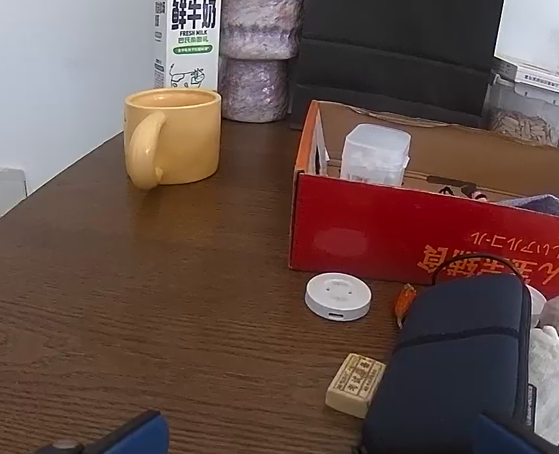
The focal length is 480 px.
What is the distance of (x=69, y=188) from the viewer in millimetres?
438

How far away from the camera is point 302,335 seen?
0.268 meters

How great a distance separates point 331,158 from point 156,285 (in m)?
0.278

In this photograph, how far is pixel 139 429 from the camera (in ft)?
0.358

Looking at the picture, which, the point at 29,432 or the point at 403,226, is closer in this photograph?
the point at 29,432

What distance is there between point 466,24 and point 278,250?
0.423 metres

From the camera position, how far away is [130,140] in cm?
43.1

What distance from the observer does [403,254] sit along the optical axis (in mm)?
309

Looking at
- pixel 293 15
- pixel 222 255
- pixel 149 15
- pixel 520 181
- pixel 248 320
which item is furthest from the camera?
pixel 149 15

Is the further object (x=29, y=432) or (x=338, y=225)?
(x=338, y=225)

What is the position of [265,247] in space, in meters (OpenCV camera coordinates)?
(-0.010, 0.015, 0.355)

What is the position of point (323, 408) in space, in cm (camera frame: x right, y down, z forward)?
(2.1, 8.7, 21.9)

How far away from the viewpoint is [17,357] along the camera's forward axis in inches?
9.18

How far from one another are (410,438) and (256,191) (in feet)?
1.013

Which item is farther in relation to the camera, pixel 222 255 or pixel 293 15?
pixel 293 15

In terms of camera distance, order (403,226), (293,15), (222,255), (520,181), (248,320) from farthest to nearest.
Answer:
(293,15) > (520,181) > (222,255) > (403,226) > (248,320)

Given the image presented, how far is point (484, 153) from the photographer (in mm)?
494

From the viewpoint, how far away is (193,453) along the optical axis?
191 mm

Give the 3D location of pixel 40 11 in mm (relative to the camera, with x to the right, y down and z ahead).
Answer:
(-442, -411, 746)

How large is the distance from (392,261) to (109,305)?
18.5cm

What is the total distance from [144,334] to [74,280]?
0.079 m

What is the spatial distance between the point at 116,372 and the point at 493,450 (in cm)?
19.0

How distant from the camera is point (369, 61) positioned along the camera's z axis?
0.604 meters
